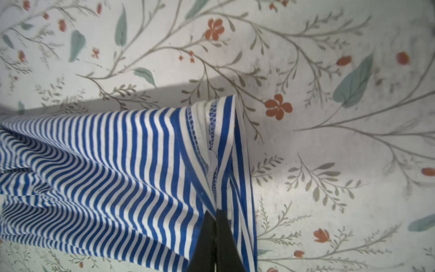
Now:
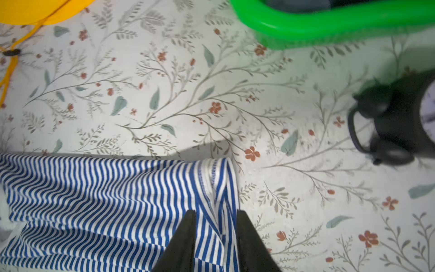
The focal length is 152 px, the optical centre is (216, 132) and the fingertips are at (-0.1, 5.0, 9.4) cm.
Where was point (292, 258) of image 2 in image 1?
[337, 268]
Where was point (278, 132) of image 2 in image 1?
[330, 65]
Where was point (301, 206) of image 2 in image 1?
[363, 194]
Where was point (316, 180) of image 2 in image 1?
[399, 150]
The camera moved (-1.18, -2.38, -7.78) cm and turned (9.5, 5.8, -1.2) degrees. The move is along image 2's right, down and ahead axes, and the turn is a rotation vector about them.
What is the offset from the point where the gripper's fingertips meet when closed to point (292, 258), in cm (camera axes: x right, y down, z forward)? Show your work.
Same point in image 1: (337, 268)
Lens distortion: small
With the camera's turn undone = (337, 268) rotated by (-9.5, -5.8, 1.2) degrees = (329, 310)
Disparity in y = 310 - 258 = 52 px
Pixels from centre = 310 - 132 = 178 px
Depth = (focal length * move down - pixels from centre * move ahead) / disparity = (152 * (-2.38) - 178 * (-7.78)) / 52 = (-361.76 - (-1384.84)) / 52 = 1023.08 / 52 = 19.7 cm
Right of the camera ≈ 10.0 cm
Down from the camera ≈ 15.4 cm
Offset = (right, down, depth) - fingertips = (10.0, 15.4, 19.7) - (-0.1, 5.0, 9.4) = (10.1, 10.4, 10.3) cm
If I closed now, would that point be between the fingertips? no
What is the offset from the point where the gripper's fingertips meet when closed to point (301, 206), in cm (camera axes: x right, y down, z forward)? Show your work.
Same point in image 1: (363, 194)
Lens distortion: small
With the camera's turn undone = (363, 194) rotated by (-9.5, -5.8, 1.2) degrees = (345, 221)
Disparity in x = 345 - 301 = 44 px
Pixels from centre = 345 - 216 = 129 px
Depth = (focal length * move right - pixels from centre * move ahead) / disparity = (152 * (-1.18) - 129 * (-7.78)) / 44 = (-179.36 - (-1003.62)) / 44 = 824.26 / 44 = 18.7 cm
Right of the camera ≈ 10.5 cm
Down from the camera ≈ 8.6 cm
Offset = (right, down, depth) - fingertips = (10.5, 8.6, 18.7) - (-0.1, 5.0, 9.4) = (10.6, 3.6, 9.3) cm
If I closed now, would that point be between the fingertips? no
